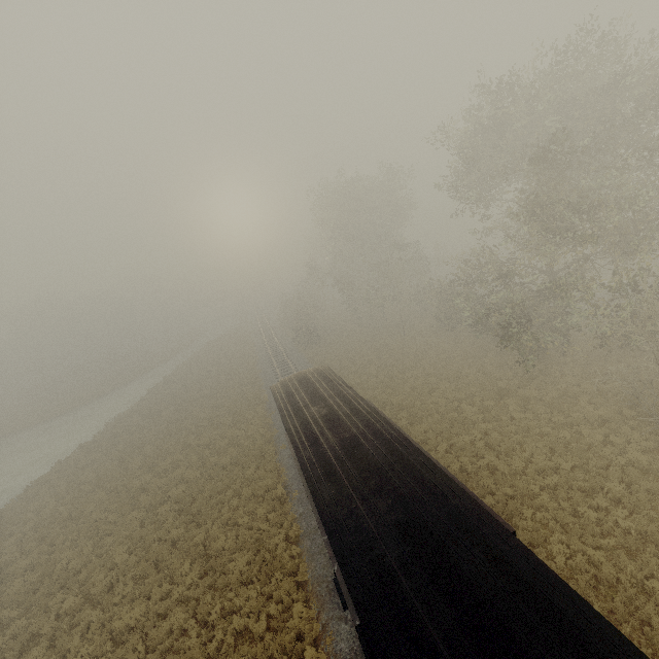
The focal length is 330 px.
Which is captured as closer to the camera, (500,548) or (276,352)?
(500,548)

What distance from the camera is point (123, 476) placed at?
24.2 m

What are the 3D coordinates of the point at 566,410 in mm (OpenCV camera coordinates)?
(12921, 4400, 17938)

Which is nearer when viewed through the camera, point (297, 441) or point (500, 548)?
point (500, 548)

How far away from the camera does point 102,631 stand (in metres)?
12.6

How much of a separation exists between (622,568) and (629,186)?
15687mm

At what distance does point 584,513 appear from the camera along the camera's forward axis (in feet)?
39.8

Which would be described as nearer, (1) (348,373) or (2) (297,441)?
(2) (297,441)

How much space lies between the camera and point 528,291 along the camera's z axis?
2458 centimetres

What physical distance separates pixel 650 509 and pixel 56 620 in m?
24.4

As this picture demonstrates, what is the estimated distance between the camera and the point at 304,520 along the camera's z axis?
15.1 metres

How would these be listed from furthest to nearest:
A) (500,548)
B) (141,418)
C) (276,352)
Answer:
(276,352), (141,418), (500,548)

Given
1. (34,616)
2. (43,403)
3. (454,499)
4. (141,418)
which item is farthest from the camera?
(43,403)

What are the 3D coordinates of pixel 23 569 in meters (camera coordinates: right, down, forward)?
(-16.24, 12.75, 17.47)

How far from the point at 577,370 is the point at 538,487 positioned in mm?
10471

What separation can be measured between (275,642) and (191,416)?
23674mm

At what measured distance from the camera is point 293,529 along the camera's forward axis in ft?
48.0

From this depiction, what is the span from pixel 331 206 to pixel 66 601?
111 ft

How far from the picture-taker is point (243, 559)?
14102 mm

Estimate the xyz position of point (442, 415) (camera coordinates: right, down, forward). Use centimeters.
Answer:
(701, 535, 2050)

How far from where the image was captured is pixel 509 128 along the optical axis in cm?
1911
